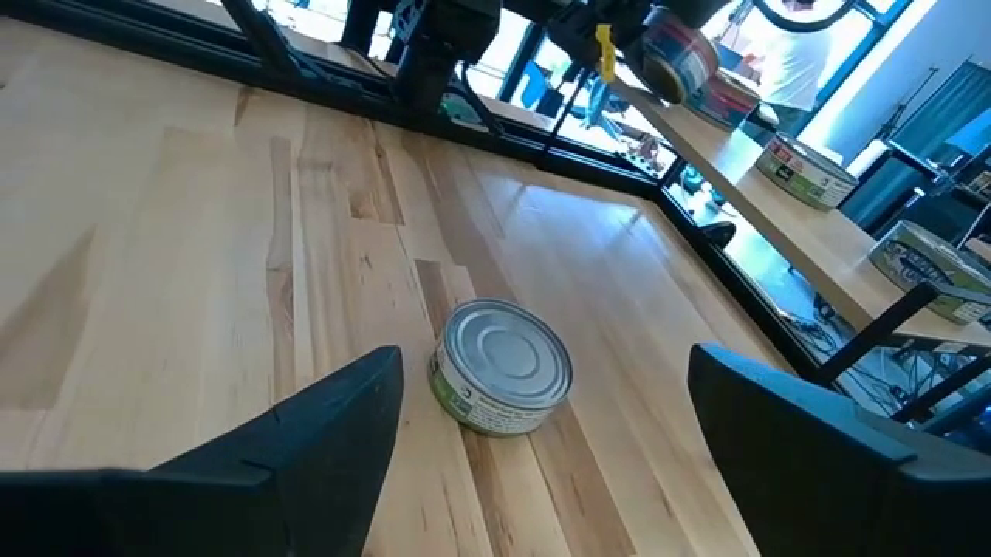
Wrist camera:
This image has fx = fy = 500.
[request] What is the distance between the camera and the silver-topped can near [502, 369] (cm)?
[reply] 29.1 cm
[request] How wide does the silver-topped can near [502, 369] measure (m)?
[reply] 0.080 m
